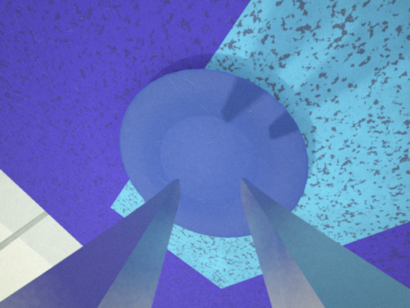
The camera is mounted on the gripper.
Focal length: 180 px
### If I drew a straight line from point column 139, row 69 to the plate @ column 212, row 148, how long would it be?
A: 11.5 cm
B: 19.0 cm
A

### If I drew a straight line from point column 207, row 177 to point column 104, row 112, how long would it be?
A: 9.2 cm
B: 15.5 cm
B

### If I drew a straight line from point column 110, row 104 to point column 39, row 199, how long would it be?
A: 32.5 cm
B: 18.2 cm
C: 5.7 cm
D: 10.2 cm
A

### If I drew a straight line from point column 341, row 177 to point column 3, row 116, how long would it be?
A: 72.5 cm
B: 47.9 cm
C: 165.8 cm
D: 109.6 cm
B

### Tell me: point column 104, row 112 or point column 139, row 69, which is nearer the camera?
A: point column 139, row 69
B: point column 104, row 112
A

